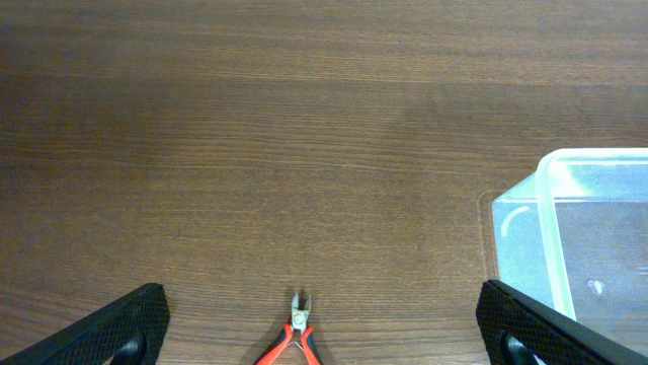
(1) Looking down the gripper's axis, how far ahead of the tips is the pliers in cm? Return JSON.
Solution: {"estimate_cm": 12.6}
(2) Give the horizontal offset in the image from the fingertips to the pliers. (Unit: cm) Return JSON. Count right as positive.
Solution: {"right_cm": -2.2}
